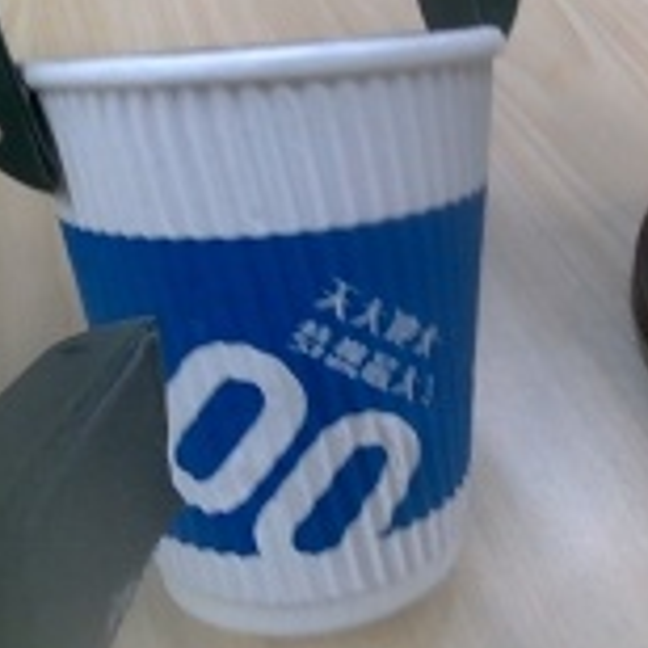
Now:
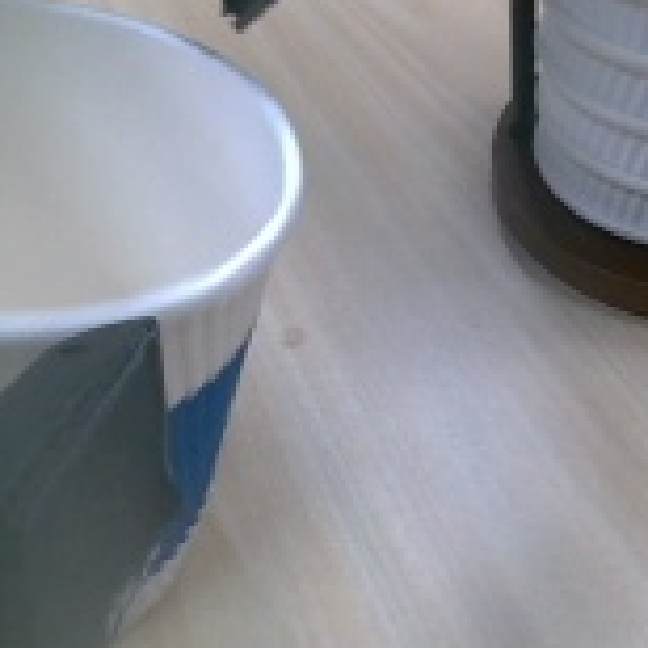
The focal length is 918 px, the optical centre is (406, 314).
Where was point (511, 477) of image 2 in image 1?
out of view
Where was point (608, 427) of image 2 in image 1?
out of view
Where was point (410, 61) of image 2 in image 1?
[537, 140]
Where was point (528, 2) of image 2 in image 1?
out of view
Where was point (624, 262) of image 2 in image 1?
out of view
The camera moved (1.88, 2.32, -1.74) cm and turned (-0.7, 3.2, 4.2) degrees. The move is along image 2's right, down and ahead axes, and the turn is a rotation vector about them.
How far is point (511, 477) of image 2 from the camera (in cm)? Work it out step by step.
Match in image 1: out of view, so can't triangulate
Depth by eye ≈ 18.9 cm
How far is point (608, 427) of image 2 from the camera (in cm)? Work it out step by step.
Match in image 1: out of view, so can't triangulate
Depth by eye ≈ 19.5 cm
